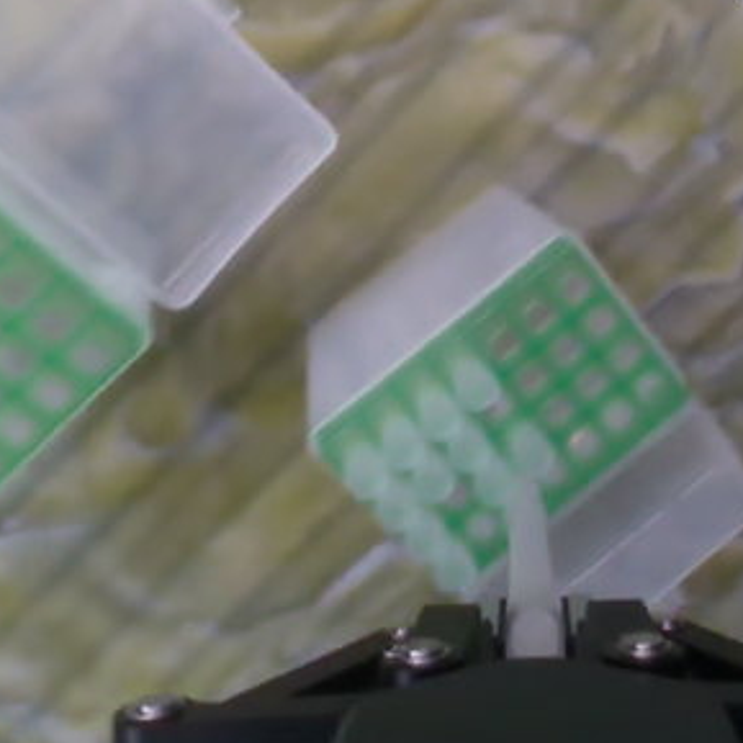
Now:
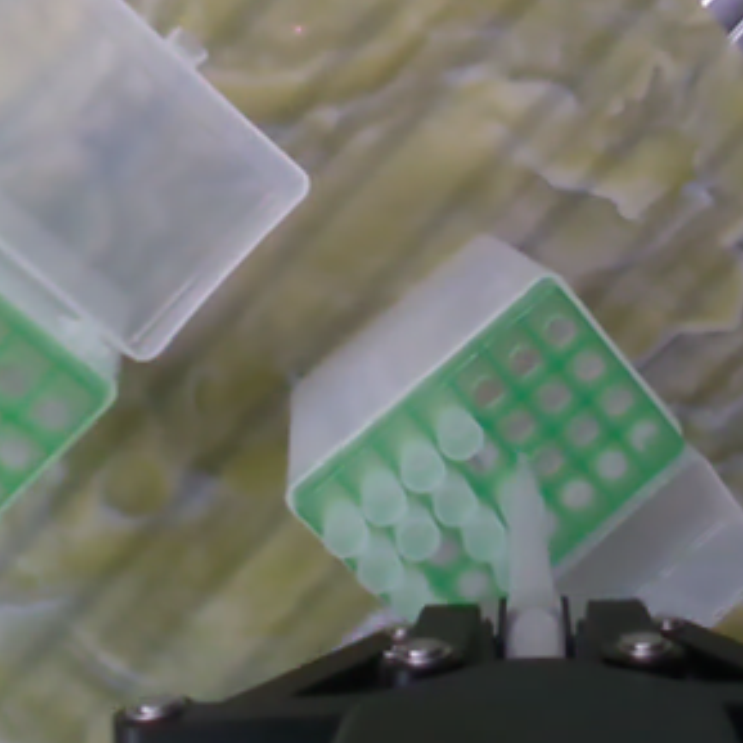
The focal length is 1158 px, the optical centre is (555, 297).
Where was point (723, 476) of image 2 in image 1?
[720, 425]
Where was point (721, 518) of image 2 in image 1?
[715, 465]
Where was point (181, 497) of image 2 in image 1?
[199, 430]
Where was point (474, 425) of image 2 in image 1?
[490, 378]
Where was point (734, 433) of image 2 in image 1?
[729, 380]
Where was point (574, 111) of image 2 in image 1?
[588, 65]
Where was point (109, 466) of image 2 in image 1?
[130, 399]
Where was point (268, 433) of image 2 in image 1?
[284, 371]
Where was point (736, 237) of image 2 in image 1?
[740, 192]
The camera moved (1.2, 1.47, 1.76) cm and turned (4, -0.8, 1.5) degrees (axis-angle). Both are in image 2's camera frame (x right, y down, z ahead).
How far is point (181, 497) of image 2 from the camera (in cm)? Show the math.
Match in image 1: (199, 430)
Lens distortion: small
Without the rotation = (199, 430) rotated by (-4, 0.8, -1.5) degrees = (218, 521)
Shift in x = 218 − 181 = 37 px
Pixels from centre = 218 − 555 = -337 px
Depth = (focal length × move right − pixels from centre × move ahead) / shift = (1158 × 1.2 − (-337) × 1.76) / 37 = (1389.6 − (-593.12)) / 37 = 1982.72 / 37 = 53.6 cm
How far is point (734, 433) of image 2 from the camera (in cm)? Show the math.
Match in image 1: (729, 380)
Lens distortion: small
Without the rotation = (729, 380) rotated by (-4, 0.8, -1.5) degrees = (750, 457)
Shift in y = 457 − 433 = 24 px
Pixels from centre = 457 − 297 = 160 px
Depth = (focal length × move down − pixels from centre × move ahead) / shift = (1158 × 1.47 − 160 × 1.76) / 24 = (1702.26 − 281.6) / 24 = 1420.66 / 24 = 59.2 cm
